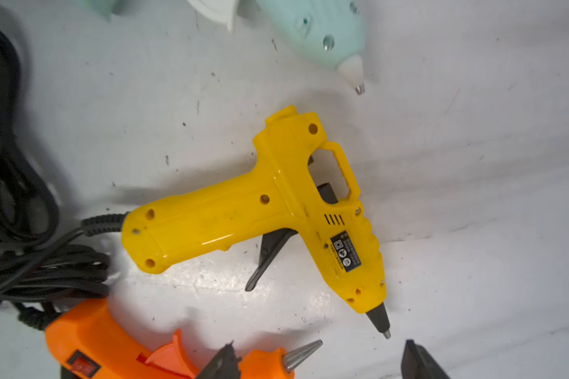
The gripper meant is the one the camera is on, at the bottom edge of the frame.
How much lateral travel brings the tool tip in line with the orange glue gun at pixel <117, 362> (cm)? 10.9 left
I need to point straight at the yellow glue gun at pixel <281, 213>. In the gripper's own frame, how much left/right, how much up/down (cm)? 2.1 left, 2.8 up
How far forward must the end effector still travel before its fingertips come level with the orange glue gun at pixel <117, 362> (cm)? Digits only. 2.8
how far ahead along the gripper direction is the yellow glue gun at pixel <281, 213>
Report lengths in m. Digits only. 0.051
